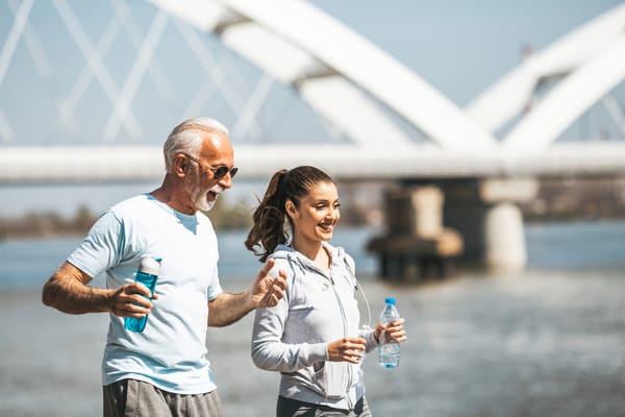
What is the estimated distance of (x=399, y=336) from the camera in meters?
6.24

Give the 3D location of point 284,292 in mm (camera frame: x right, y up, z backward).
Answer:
(-92, -279, -6176)

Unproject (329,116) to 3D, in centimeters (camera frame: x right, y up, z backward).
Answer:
(65, 347, -6976)

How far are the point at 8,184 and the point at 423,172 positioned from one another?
1580cm

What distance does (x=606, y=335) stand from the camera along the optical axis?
37.6m

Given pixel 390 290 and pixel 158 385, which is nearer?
pixel 158 385

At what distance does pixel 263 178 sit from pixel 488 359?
1219 inches

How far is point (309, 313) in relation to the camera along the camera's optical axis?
6.25m

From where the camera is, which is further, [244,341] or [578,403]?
[244,341]

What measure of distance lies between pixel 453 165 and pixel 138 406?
199 feet

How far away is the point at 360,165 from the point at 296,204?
57.3 m

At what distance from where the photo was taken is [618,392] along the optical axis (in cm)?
2540

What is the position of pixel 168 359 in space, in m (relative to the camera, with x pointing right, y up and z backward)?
(-0.46, -0.48, -5.86)

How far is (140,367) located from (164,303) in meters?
0.21

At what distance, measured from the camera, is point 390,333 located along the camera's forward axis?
625 cm

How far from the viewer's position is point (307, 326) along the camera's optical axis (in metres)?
6.25

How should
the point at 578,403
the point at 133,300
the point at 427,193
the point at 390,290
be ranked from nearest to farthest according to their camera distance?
the point at 133,300 → the point at 578,403 → the point at 390,290 → the point at 427,193

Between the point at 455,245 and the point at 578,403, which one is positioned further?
the point at 455,245

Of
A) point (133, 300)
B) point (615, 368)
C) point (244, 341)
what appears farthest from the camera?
point (244, 341)

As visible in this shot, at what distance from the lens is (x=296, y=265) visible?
20.7 ft

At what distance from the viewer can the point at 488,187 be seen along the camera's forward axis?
69853 mm

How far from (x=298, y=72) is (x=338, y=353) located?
206 feet

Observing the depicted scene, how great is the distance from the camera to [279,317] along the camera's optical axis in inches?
244
